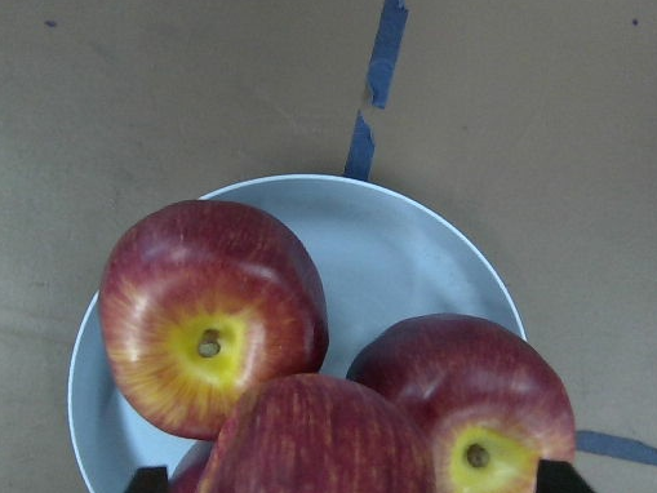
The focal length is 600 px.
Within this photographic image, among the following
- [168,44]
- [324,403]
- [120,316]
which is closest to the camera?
[324,403]

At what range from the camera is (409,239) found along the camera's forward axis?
23.8cm

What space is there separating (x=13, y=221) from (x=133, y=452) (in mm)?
106

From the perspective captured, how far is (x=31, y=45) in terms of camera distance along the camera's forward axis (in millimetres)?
226

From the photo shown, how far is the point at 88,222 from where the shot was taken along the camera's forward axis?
0.779 feet

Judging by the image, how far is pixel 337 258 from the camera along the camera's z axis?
0.243m

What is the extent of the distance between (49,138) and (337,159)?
0.373ft

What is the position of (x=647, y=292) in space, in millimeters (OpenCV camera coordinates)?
(137, 20, 260)

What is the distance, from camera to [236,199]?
8.73 inches

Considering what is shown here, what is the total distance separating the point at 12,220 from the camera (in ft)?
0.771

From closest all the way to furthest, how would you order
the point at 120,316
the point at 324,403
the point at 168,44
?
the point at 324,403
the point at 120,316
the point at 168,44

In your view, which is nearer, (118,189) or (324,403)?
(324,403)

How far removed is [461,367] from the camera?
18.8 centimetres

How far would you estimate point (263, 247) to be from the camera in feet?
0.595

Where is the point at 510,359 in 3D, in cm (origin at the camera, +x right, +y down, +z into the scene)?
(5.8, 3.6, 19.2)

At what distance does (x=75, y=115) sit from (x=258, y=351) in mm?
126

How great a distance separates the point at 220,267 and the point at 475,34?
0.469 feet

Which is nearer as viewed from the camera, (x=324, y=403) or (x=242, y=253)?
(x=324, y=403)

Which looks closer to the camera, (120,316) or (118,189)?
(120,316)

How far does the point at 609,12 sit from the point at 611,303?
0.120 metres

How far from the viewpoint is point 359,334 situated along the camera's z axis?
0.813ft

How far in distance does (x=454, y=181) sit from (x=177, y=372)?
0.136 metres

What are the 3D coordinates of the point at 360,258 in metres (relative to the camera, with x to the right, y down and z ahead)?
(0.013, 0.005, 0.243)
